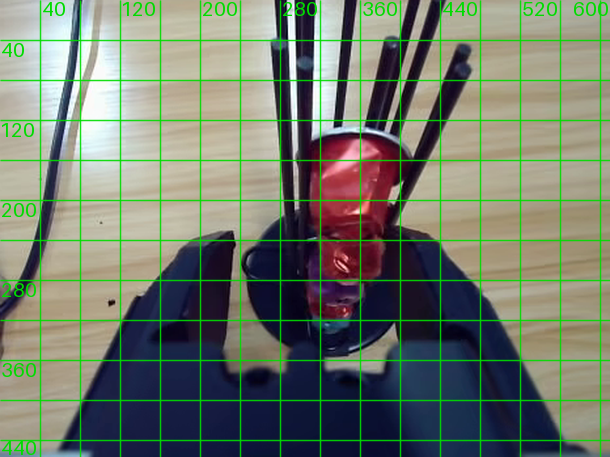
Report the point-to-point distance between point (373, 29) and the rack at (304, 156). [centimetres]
Approx. 33.9 centimeters
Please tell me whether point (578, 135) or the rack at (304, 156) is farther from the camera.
Point (578, 135)
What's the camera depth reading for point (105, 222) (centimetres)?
Approx. 29.1 centimeters
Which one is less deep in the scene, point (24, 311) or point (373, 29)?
Point (24, 311)
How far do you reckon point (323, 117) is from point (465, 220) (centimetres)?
Approx. 14.4 centimeters
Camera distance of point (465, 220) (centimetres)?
Approx. 29.8 centimeters
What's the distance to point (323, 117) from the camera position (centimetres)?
Approx. 33.8 centimeters
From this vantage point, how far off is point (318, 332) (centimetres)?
Approx. 23.3 centimeters
